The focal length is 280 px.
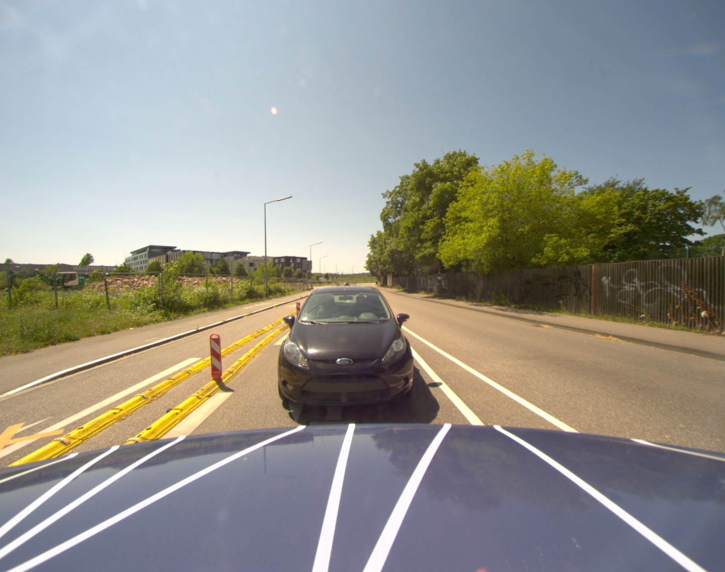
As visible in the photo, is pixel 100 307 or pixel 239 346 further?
pixel 100 307

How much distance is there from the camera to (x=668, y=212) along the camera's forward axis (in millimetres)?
44219

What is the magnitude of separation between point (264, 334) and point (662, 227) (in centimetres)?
6162

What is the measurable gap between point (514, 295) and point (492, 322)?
17.0ft

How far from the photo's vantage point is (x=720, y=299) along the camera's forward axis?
7.76m

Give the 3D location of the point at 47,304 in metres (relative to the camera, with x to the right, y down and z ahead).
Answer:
(-16.04, 0.94, 13.78)

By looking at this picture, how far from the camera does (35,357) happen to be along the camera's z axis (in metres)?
6.15

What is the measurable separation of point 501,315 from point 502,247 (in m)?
3.98

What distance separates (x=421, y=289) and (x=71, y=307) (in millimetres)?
28511

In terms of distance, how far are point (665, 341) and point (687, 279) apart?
90.8 inches

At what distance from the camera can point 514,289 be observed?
15.8m

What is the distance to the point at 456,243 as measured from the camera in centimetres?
1551

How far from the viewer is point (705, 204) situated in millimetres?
52701

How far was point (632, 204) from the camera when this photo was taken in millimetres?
47843

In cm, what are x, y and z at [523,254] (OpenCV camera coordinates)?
(844, -165, 1519)

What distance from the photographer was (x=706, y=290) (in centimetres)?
801

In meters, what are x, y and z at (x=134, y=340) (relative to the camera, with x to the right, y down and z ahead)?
(-6.64, 1.57, 8.00)

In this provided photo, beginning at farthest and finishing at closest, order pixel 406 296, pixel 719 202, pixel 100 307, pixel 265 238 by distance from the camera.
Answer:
pixel 719 202
pixel 406 296
pixel 265 238
pixel 100 307

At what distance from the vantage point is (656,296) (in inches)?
361

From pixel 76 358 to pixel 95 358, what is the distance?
38 cm

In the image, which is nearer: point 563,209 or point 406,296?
point 563,209

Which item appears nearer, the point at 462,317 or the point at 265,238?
the point at 462,317

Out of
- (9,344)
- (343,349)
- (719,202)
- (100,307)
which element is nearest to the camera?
(343,349)
